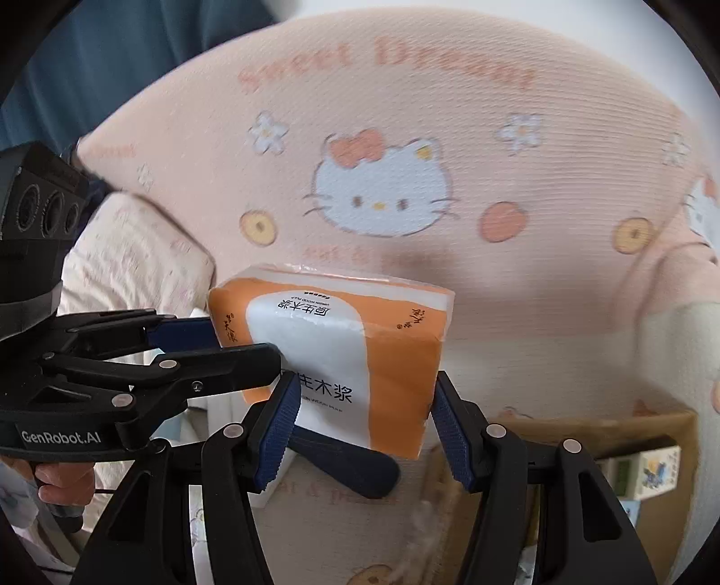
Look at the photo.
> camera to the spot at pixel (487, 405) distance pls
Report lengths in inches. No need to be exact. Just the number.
12
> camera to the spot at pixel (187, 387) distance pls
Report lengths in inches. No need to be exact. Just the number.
3
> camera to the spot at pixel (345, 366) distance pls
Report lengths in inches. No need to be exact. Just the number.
4
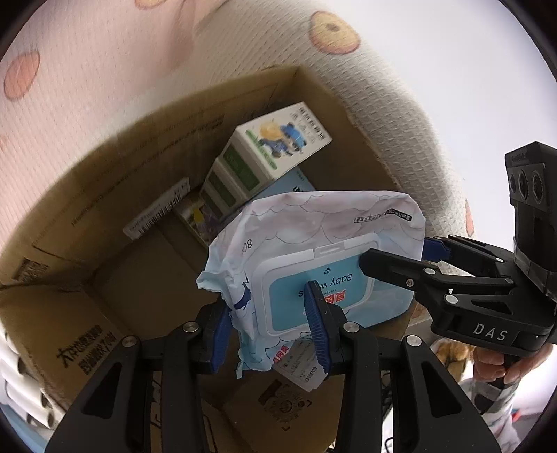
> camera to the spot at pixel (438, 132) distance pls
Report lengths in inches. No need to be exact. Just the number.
6
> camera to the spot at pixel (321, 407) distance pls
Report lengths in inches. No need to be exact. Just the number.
5
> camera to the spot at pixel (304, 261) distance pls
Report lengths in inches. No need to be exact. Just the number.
5
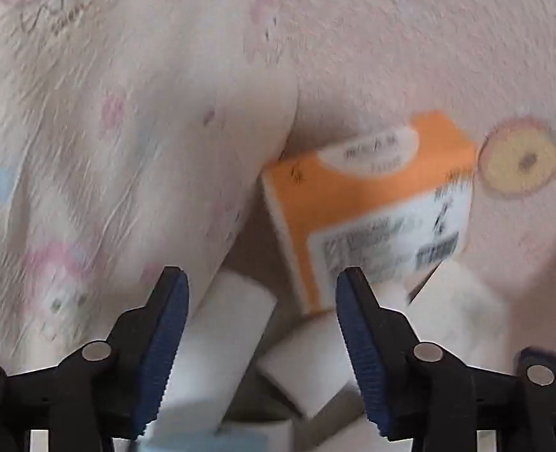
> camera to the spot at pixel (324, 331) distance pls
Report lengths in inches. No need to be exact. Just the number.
9
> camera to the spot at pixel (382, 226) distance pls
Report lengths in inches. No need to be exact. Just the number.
8
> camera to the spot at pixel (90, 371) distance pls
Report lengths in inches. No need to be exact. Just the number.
3
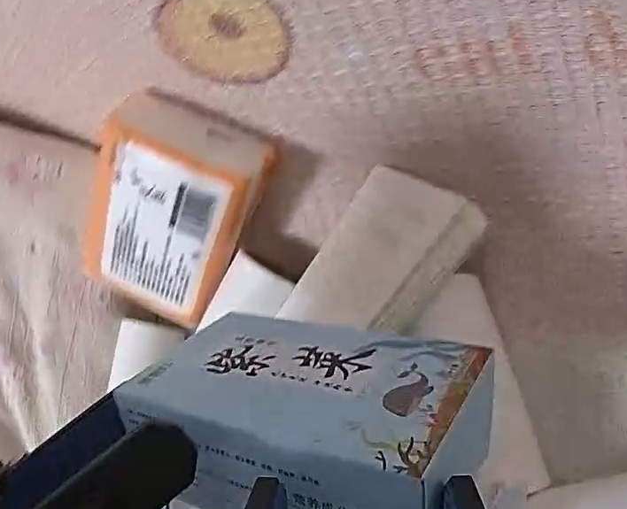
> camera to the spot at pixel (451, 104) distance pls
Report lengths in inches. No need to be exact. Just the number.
9
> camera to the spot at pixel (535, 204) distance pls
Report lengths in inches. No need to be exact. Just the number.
9
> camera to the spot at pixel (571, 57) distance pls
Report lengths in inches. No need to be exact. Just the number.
8
